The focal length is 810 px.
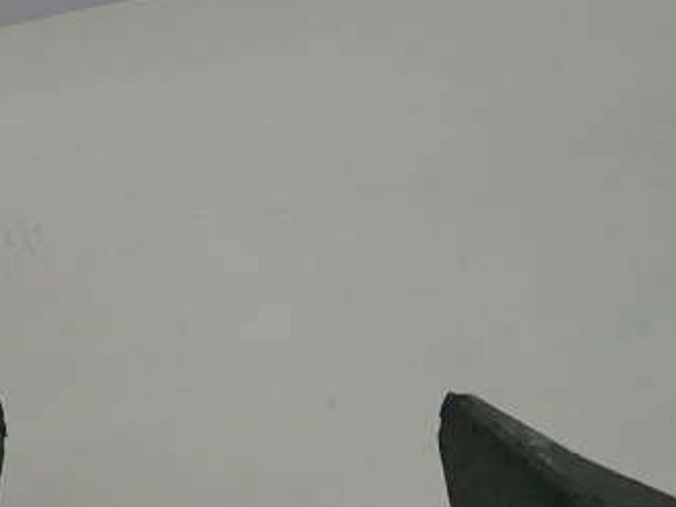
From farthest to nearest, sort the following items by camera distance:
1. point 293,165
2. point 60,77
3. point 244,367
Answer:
point 60,77, point 293,165, point 244,367

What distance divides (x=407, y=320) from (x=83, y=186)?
0.231 metres

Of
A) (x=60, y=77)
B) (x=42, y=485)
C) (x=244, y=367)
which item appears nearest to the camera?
(x=42, y=485)

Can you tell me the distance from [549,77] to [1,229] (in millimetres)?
395

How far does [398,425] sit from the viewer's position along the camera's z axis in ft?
1.424

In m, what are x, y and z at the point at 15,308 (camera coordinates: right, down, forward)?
(-0.195, 0.032, 0.468)

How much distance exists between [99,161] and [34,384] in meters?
0.174

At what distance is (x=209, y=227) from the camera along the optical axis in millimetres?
512

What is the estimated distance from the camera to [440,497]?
1.346 ft

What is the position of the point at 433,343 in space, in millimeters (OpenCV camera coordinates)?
(53, 51, 467)

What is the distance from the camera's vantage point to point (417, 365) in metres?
0.457

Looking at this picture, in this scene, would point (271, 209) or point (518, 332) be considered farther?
point (271, 209)

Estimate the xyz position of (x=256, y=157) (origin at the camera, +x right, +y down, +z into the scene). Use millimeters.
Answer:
(-56, -64, 550)

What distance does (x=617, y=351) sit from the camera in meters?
0.470

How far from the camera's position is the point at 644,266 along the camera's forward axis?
0.507 metres

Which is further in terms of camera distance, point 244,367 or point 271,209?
point 271,209

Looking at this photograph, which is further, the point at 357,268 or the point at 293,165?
the point at 293,165

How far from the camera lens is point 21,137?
0.556 metres

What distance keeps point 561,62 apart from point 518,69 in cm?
3.2

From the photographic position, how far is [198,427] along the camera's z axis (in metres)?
0.426

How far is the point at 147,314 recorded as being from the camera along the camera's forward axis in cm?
47.0

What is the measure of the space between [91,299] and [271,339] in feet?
0.368
